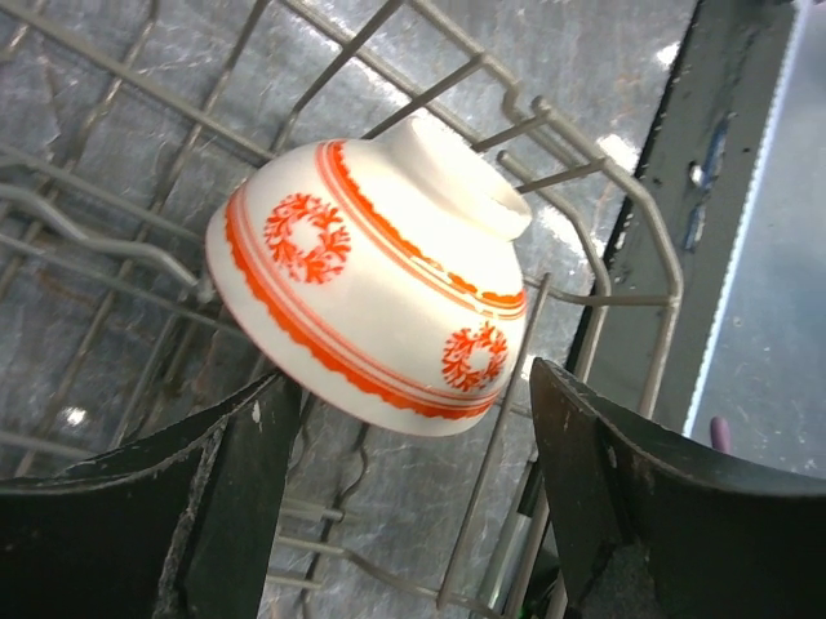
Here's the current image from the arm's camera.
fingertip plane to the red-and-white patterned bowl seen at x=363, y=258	1.0 centimeters
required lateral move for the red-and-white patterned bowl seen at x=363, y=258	left
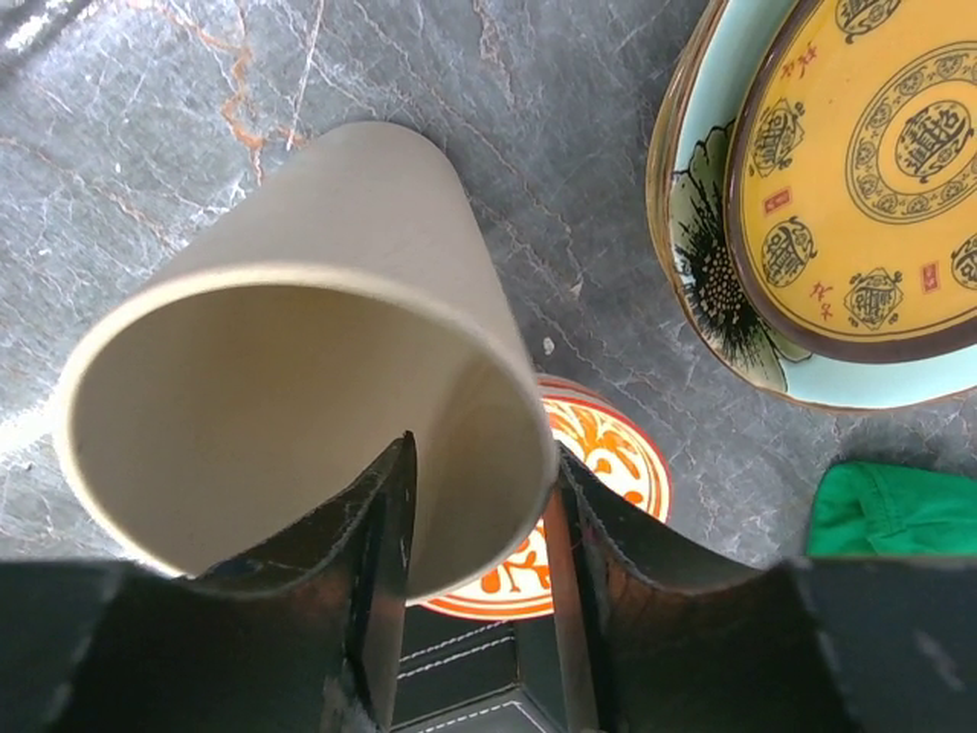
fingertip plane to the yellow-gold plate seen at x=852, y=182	9.0 centimeters
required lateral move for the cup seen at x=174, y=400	left
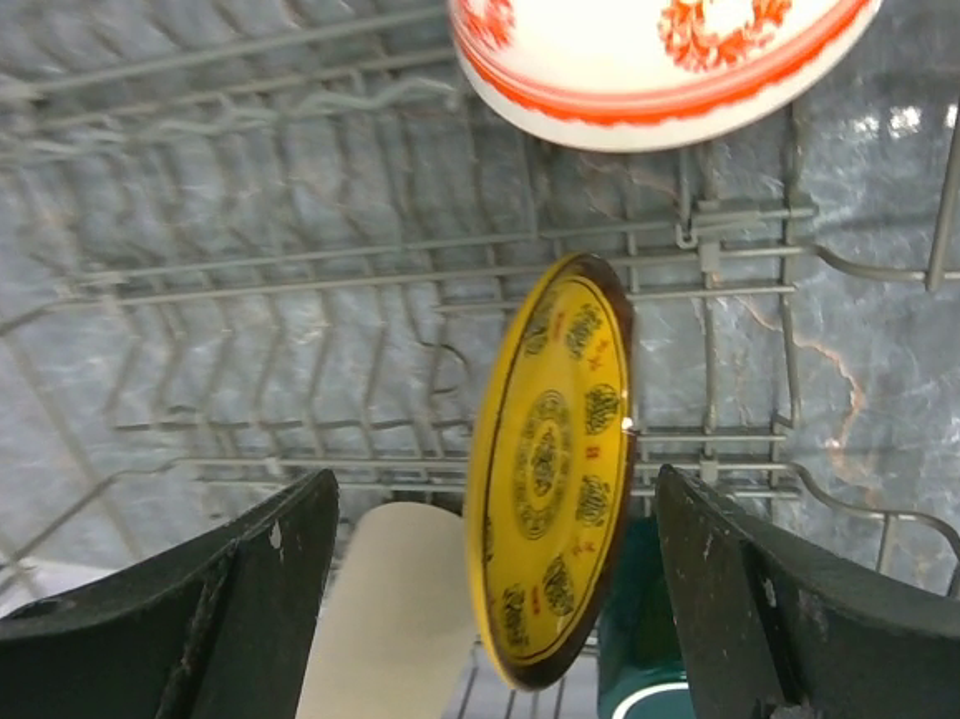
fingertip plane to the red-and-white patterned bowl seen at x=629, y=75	6.3 centimeters
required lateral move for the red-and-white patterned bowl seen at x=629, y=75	right
